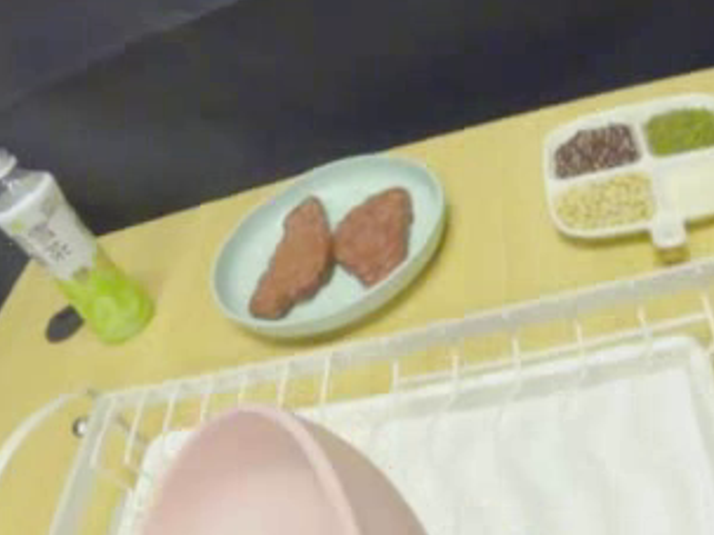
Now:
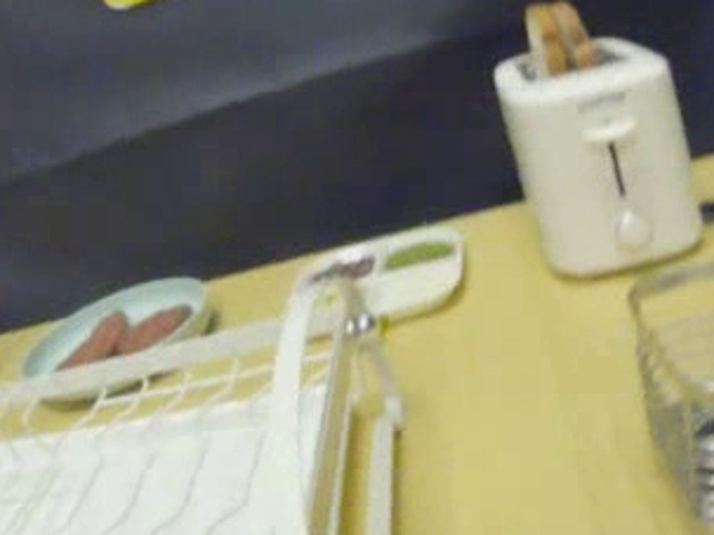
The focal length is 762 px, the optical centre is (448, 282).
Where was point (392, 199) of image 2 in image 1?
[617, 45]
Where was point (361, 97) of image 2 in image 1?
out of view
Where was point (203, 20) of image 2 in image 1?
out of view
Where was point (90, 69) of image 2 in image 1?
out of view
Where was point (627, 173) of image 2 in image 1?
out of view
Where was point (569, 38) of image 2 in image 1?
out of view
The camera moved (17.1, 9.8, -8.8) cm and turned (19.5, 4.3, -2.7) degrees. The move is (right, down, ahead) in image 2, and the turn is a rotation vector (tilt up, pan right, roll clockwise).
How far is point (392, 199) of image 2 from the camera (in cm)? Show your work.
Same point in image 1: (617, 45)
Lens distortion: too large to triangulate
Depth by eye ≈ 84.2 cm
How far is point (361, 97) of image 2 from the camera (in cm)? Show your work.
Same point in image 1: out of view, so can't triangulate
Depth by eye ≈ 79.9 cm
